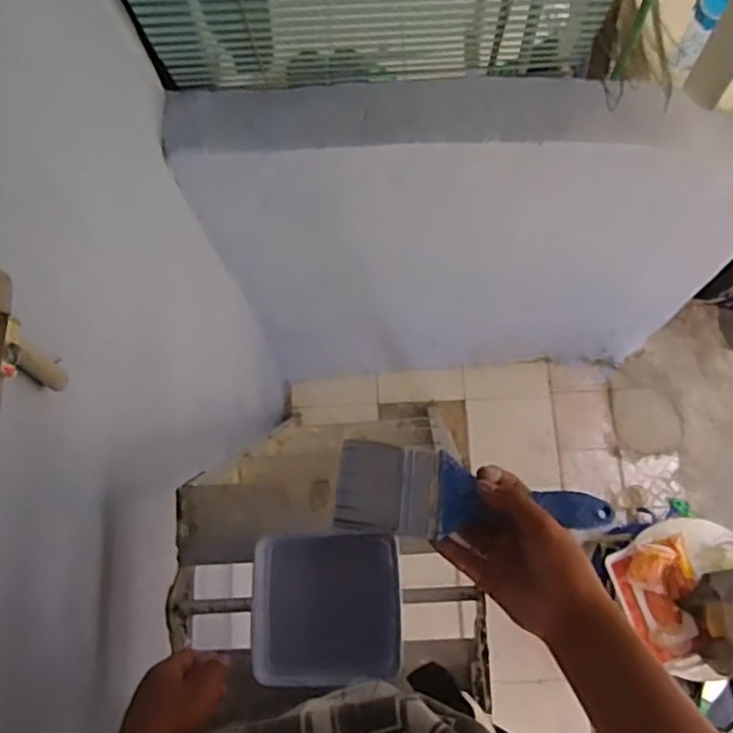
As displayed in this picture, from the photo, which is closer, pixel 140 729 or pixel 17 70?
pixel 140 729

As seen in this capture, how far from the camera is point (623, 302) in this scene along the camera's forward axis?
1722 mm

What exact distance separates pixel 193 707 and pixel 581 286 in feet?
4.549

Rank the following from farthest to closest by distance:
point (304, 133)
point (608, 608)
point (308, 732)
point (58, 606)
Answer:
point (304, 133) > point (58, 606) > point (608, 608) > point (308, 732)

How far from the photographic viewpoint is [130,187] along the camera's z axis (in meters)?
0.952

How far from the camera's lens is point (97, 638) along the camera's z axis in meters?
0.773

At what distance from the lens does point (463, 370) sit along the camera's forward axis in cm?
208.0

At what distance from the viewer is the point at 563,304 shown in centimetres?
174.2

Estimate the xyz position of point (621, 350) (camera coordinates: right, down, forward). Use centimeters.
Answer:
(75.8, -4.7, 201.0)

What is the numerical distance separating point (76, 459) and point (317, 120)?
0.645 meters

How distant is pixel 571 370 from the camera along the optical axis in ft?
6.830

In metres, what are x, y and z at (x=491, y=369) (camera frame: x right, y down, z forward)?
(0.385, 0.008, 2.083)

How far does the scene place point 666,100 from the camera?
3.552 ft

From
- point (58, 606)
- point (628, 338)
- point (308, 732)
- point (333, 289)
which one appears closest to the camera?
point (308, 732)

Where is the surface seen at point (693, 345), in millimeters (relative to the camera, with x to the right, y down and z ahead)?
(1037, -66, 2142)

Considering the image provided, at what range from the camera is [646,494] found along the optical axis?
2.005 m

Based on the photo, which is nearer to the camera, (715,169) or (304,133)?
(304,133)

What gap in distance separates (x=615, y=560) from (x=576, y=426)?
546 millimetres

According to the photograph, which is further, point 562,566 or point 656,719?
point 562,566

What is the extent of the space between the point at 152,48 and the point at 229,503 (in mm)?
667

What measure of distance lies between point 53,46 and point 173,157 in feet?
0.943

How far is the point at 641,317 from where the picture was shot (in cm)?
180.1

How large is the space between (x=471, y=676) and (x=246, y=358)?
945 millimetres
